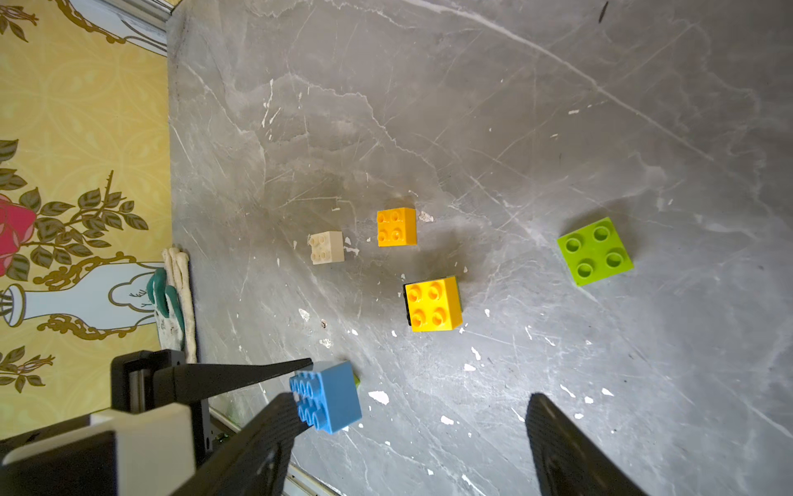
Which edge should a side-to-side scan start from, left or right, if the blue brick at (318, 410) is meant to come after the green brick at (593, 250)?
right
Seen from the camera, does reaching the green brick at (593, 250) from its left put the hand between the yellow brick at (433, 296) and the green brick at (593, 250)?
yes
